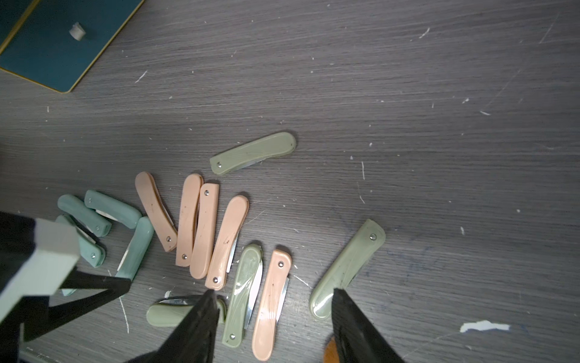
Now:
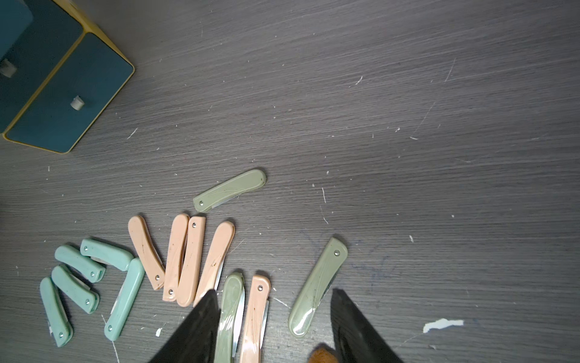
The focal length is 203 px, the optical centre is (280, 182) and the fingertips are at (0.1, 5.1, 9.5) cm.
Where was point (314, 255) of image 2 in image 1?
[345, 236]
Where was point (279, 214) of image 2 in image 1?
[308, 187]
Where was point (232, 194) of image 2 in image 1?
[255, 158]
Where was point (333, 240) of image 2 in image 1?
[370, 223]
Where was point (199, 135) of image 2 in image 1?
[219, 86]
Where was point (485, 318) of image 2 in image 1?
[536, 326]
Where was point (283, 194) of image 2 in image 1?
[314, 165]
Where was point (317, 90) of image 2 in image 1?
[369, 42]
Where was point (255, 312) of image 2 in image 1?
[273, 287]
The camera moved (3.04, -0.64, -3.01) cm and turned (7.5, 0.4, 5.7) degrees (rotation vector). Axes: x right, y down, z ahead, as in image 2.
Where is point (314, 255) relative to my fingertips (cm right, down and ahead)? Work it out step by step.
Same point in image 1: (345, 236)
Lens distortion: small
With the camera's turn undone = (345, 236) rotated by (-7.5, -0.4, -5.7) degrees = (353, 258)
Parallax in x = 353 - 314 = 39 px
Pixels from centre = 353 - 280 = 73 px
Depth = (focal length * move right - pixels from centre * move ahead) / parallax = (203 * 3.04 - 73 * (-3.01)) / 39 = (617.12 - (-219.73)) / 39 = 836.85 / 39 = 21.5 cm
Right of the camera ≈ 3.6 cm
Down from the camera ≈ 7.2 cm
Offset = (right, down, depth) - fingertips = (3.6, 7.2, 21.5) - (0.1, 5.1, 9.5) = (3.5, 2.1, 12.0) cm
Between the fingers? no
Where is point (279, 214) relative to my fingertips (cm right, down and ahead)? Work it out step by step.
Same point in image 1: (308, 187)
Lens distortion: small
With the camera's turn undone = (308, 187) rotated by (-7.5, -0.4, -5.7) degrees = (309, 211)
Parallax in x = 309 - 279 = 30 px
Pixels from centre = 309 - 280 = 29 px
Depth = (focal length * move right - pixels from centre * move ahead) / parallax = (203 * 3.04 - 29 * (-3.01)) / 30 = (617.12 - (-87.29)) / 30 = 704.41 / 30 = 23.5 cm
Right of the camera ≈ -0.1 cm
Down from the camera ≈ 3.5 cm
Offset = (right, down, depth) - fingertips = (-0.1, 3.5, 23.5) - (0.1, 5.1, 9.5) = (-0.2, -1.6, 14.0) cm
Between the fingers? no
